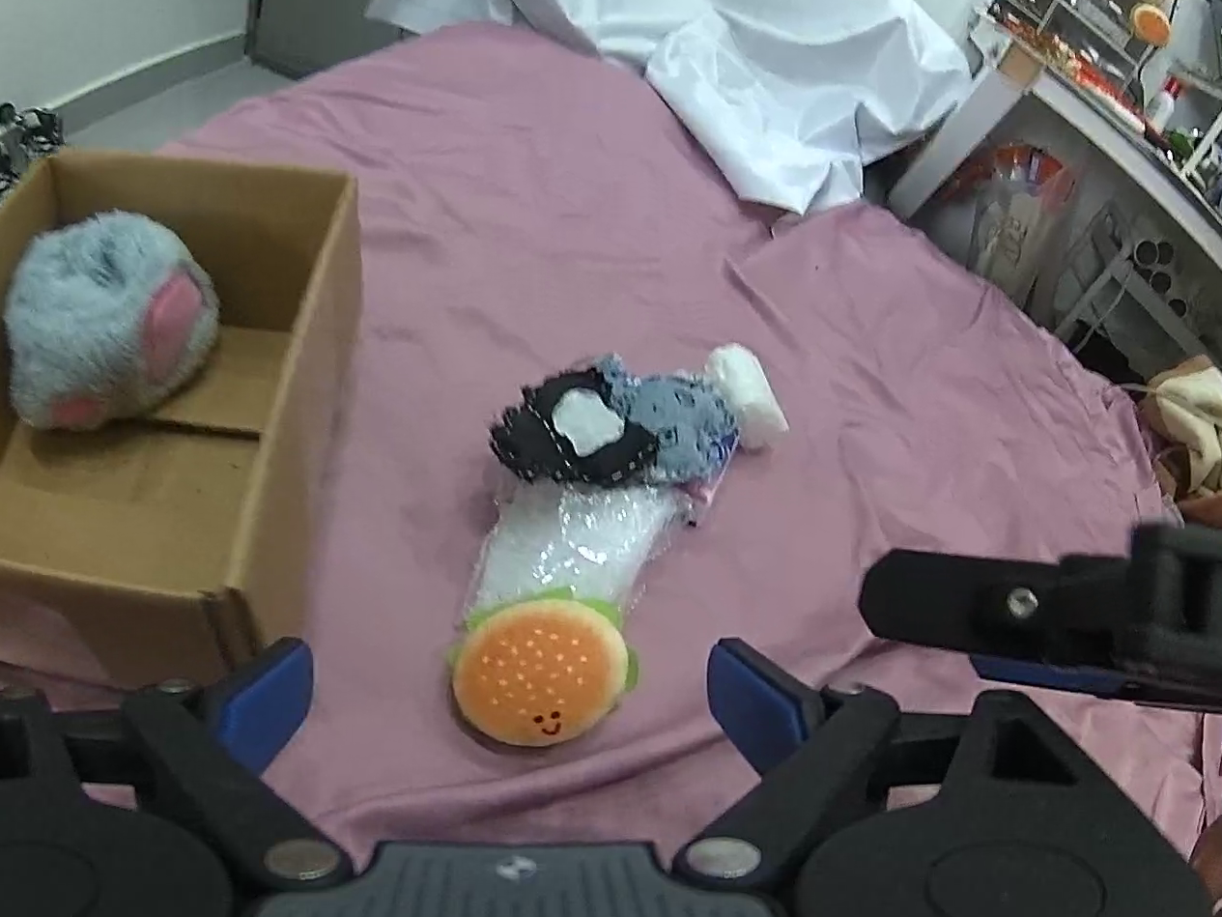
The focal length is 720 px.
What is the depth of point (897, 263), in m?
0.530
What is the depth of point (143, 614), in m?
0.160
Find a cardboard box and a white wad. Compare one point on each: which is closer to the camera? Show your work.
Cardboard box: at (299, 374), depth: about 21.6 cm
White wad: at (749, 393), depth: about 32.9 cm
Comparison: 21.6 < 32.9
Closer to the camera: cardboard box
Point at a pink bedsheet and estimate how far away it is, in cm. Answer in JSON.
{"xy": [570, 219], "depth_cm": 45.2}
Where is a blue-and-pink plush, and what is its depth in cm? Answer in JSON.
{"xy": [106, 340], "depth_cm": 23.7}
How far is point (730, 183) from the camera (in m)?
0.528
